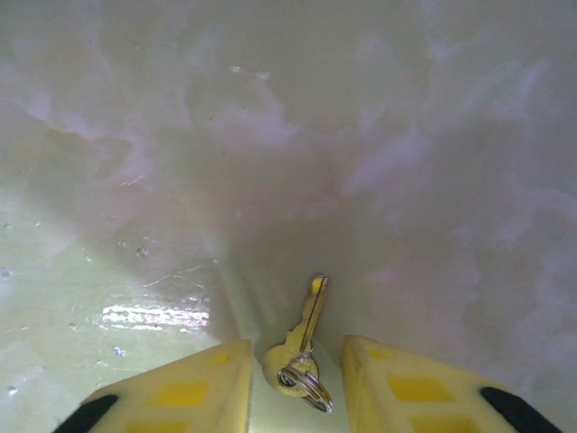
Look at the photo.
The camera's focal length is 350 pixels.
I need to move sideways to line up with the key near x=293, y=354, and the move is 1 millimeter left.
